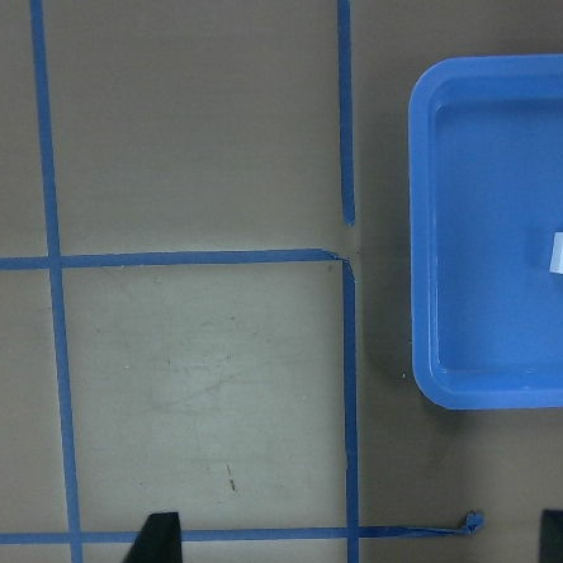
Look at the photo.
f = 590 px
<question>How much further along its pointing direction must the tool tip go to reach the level of the tray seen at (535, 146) (cm)? Roughly is fine. Use a full sentence.</question>
<answer>The fingertips would come level with the tray after a forward move of 33 centimeters.</answer>
<question>The tray is on the left or the right of the end effector? Use a full sentence.</question>
<answer>Relative to the end effector, the tray falls on the right.</answer>
